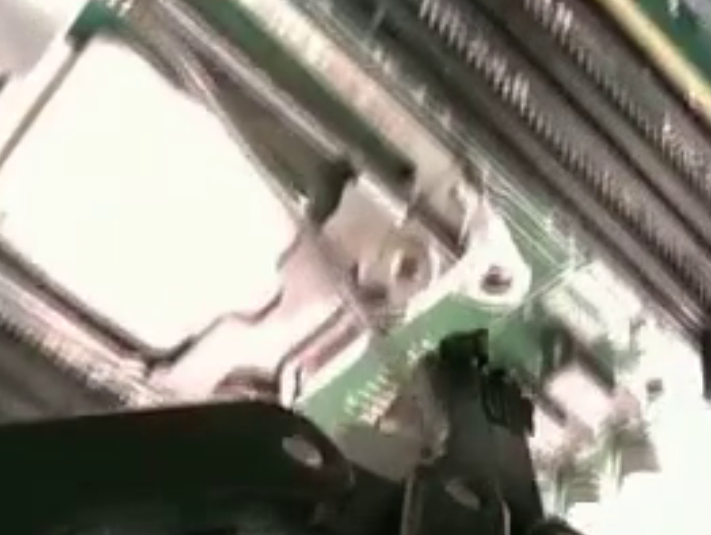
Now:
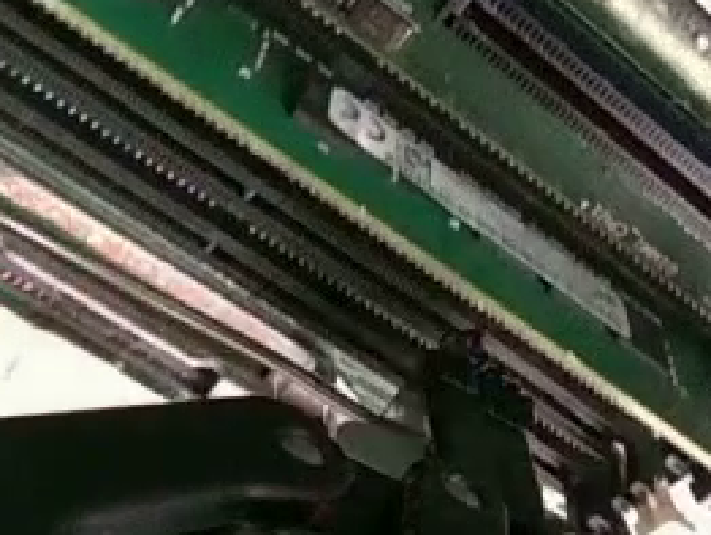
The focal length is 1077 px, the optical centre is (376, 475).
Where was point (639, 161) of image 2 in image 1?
out of view
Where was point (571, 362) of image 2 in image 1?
out of view
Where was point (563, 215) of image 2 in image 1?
out of view
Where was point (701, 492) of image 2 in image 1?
out of view
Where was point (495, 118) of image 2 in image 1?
out of view
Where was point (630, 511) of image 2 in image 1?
out of view
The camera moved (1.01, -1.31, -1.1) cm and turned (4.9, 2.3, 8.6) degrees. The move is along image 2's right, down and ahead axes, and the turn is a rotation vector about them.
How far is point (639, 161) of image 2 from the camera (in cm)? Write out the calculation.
Same point in image 1: out of view, so can't triangulate
Depth ≈ 13.3 cm
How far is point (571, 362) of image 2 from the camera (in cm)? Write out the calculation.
Same point in image 1: out of view, so can't triangulate
Depth ≈ 12.6 cm
